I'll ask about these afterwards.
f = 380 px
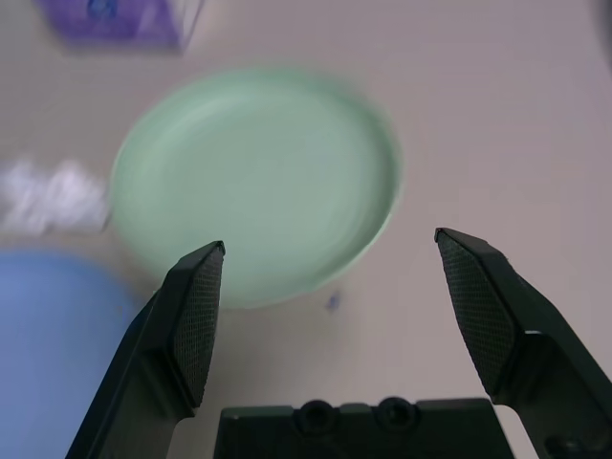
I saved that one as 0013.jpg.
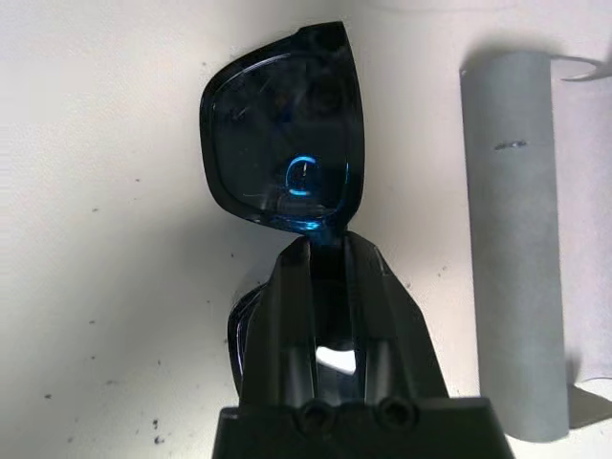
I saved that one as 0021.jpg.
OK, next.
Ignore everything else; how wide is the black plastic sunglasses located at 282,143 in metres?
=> 0.058 m
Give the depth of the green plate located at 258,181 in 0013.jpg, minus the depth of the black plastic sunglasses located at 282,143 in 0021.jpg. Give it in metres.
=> 0.143 m
